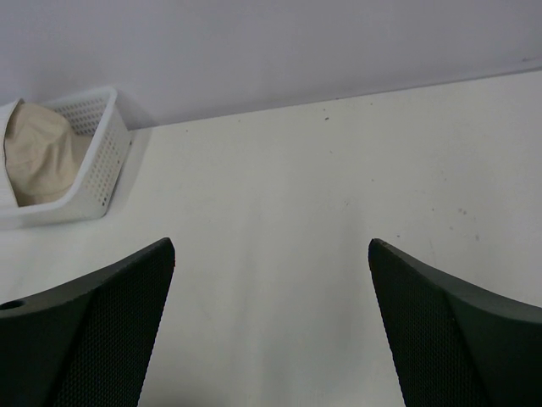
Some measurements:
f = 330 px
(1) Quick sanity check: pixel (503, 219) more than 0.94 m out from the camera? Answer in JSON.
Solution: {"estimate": false}
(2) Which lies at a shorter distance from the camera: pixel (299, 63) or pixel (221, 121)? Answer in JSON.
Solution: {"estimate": "pixel (299, 63)"}
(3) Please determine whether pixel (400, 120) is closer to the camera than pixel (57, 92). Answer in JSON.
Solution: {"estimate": true}
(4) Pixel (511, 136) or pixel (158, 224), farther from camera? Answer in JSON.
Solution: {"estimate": "pixel (158, 224)"}
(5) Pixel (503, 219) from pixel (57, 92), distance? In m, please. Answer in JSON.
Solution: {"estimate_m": 0.784}
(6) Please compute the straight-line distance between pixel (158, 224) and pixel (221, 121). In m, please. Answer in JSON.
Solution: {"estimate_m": 0.227}
